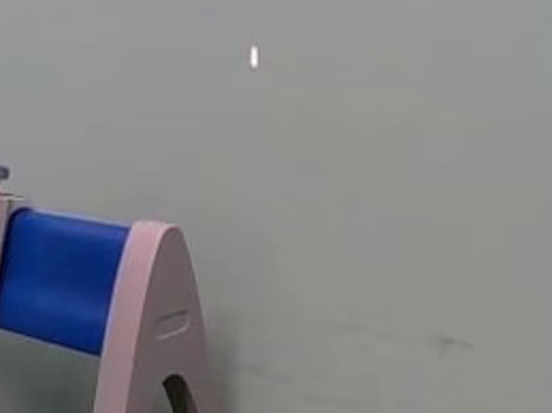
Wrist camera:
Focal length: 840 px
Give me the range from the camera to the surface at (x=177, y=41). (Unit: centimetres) About 51.6 centimetres from the camera.
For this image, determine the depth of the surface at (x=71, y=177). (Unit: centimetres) 57.8 centimetres, roughly.
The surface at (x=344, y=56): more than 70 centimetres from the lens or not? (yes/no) No.
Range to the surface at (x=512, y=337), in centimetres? Depth: 41.5 centimetres.
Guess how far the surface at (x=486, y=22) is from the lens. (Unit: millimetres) The depth is 412 millimetres.
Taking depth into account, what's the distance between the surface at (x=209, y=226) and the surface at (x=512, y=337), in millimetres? Roughly 194 millimetres in a straight line.
